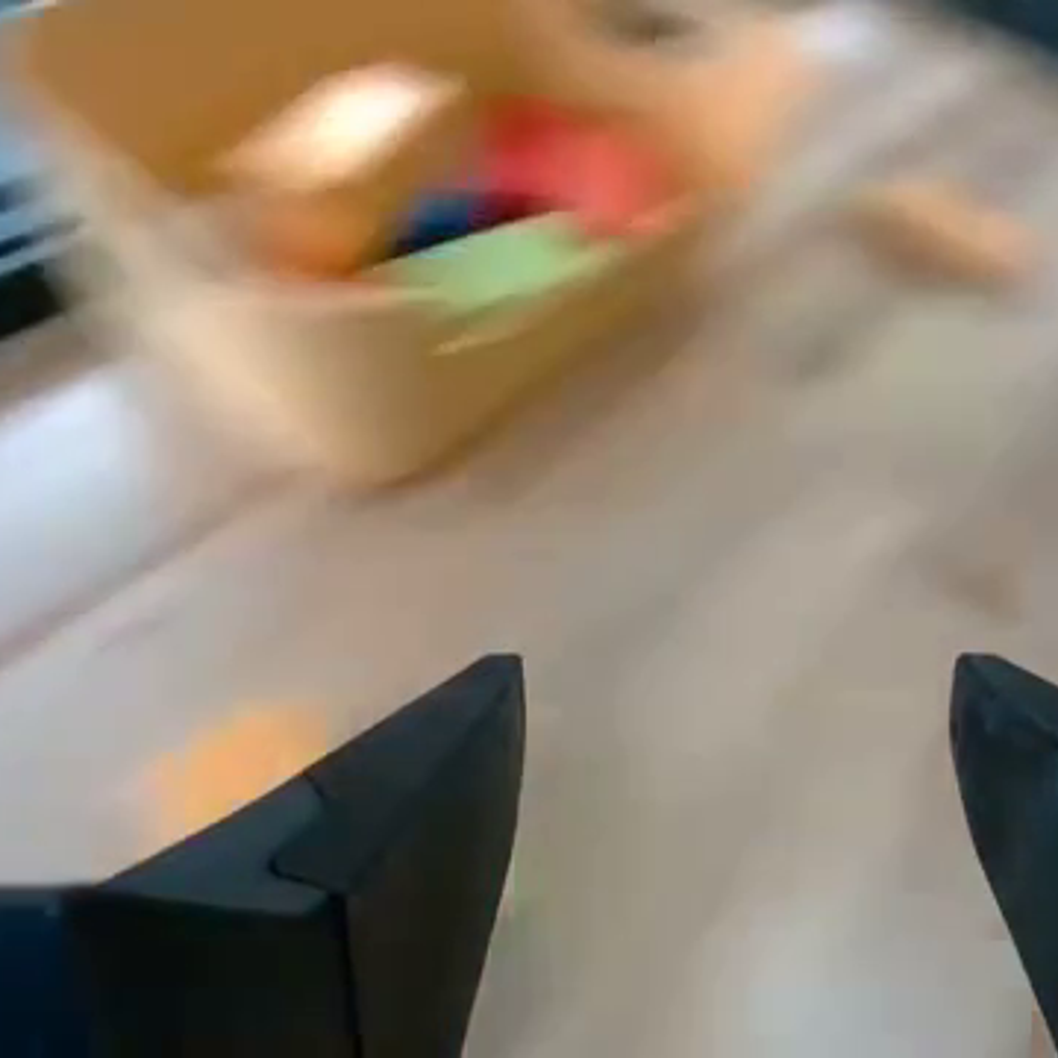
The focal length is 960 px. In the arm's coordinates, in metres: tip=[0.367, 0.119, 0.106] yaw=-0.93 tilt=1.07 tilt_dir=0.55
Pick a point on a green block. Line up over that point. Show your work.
Green block: pixel (489, 268)
Going straight down, the gripper lands at: (621, 996)
Gap right in the picture: about -0.052 m
Gap up in the picture: about 0.190 m
Picture right, in the arm's axes = (cos(yaw), sin(yaw)) = (cos(-0.93), sin(-0.93)) = (0.598, -0.802)
Picture up, in the arm's axes = (-sin(yaw), cos(yaw)) = (0.802, 0.598)
Move = gap right * picture right + gap up * picture up = -0.052 * (0.598, -0.802) + 0.190 * (0.802, 0.598) = (0.121, 0.155) m
Target = tip + move = (0.367, 0.119) + (0.121, 0.155) = (0.488, 0.274) m
Length of the move = sqrt(0.121^2 + 0.155^2) = 0.197 m
Lined up before moving (within 0.02 m)? 0.197 >= 0.02, so no
